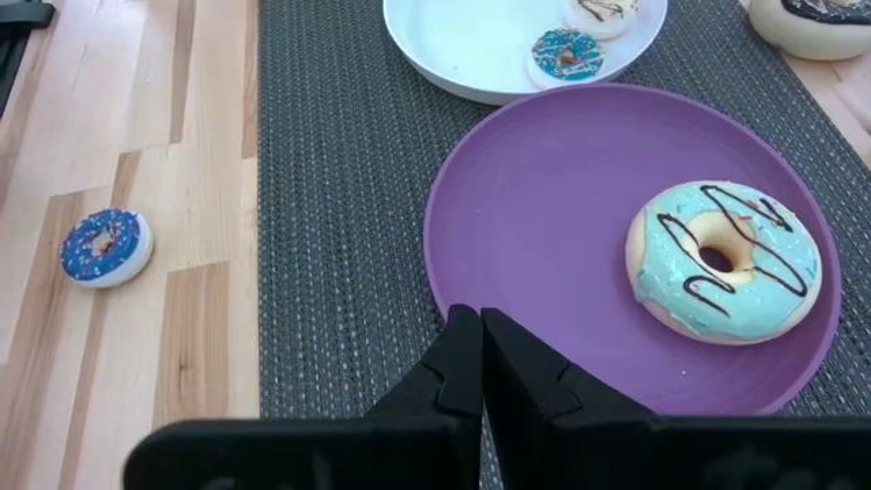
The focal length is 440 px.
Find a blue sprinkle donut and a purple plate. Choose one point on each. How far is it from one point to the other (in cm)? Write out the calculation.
Blue sprinkle donut: at (106, 245), depth: about 25.2 cm
Purple plate: at (551, 174), depth: about 26.2 cm
Difference in the image plane: about 26.2 cm
Depth difference = 26.2 - 25.2 = 1.0 cm
Total distance = sqrt(difference in the image plane^2 + depth difference^2) = sqrt(26.2^2 + 1.0^2) = 26.2 cm
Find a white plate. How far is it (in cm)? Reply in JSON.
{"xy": [464, 40], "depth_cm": 31.9}
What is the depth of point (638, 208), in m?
0.249
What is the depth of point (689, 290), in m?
0.197
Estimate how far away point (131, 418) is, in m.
0.225
